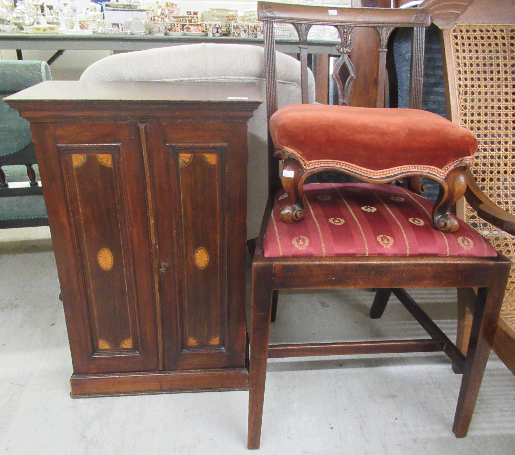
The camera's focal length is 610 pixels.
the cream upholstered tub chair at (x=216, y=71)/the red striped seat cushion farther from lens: the cream upholstered tub chair
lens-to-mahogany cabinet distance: 1.36m
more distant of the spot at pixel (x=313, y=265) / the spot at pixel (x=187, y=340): the spot at pixel (x=187, y=340)
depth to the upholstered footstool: 1.20m
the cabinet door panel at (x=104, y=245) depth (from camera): 1.37m
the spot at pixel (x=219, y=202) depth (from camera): 1.36m
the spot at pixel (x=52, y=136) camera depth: 1.27m
